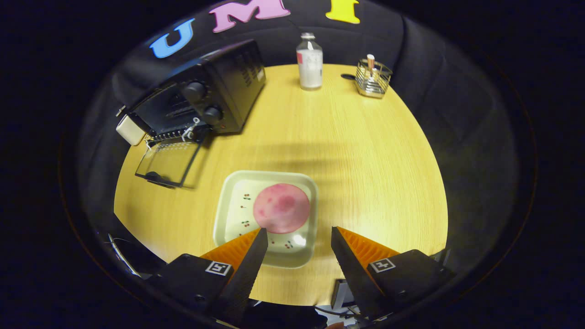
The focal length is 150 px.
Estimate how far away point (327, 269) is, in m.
0.161
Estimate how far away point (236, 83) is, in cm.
20.0
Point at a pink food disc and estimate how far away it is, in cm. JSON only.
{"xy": [281, 208], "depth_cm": 20.4}
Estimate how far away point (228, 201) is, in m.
0.217
